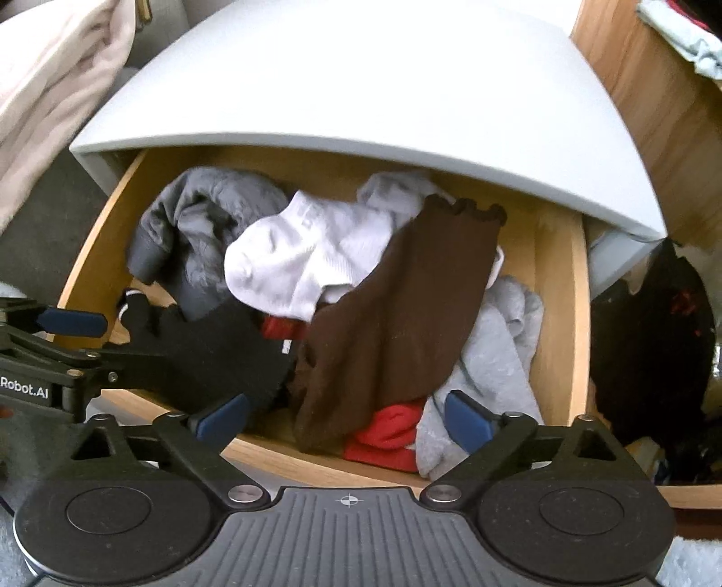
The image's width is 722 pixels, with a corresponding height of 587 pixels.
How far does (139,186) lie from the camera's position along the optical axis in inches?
9.94

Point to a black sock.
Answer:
(203, 348)

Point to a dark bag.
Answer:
(650, 343)

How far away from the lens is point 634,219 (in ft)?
0.466

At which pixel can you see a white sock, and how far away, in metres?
[307,258], 0.213 metres

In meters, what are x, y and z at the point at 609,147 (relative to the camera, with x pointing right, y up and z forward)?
(0.179, 0.123, 0.163)

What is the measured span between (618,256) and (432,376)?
15.7 cm

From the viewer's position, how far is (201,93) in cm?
19.5

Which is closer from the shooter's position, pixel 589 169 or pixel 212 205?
pixel 589 169

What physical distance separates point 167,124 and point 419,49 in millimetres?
197

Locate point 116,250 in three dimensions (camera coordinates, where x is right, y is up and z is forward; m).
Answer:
(-0.208, 0.066, 0.245)

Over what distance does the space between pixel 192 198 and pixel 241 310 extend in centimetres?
9.2

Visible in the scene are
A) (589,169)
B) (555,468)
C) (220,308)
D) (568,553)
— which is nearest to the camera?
(568,553)

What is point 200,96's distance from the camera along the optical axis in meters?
0.193

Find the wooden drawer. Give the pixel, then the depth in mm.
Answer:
(560,316), 218 mm

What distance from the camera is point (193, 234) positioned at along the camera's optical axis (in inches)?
8.72

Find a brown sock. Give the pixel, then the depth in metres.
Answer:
(406, 316), 0.212 metres

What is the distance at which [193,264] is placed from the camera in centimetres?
24.2

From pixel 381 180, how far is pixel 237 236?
0.130 m

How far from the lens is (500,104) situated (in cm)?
17.4

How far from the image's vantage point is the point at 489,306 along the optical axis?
222 mm

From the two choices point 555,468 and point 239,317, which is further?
point 239,317

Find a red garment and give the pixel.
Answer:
[388, 434]
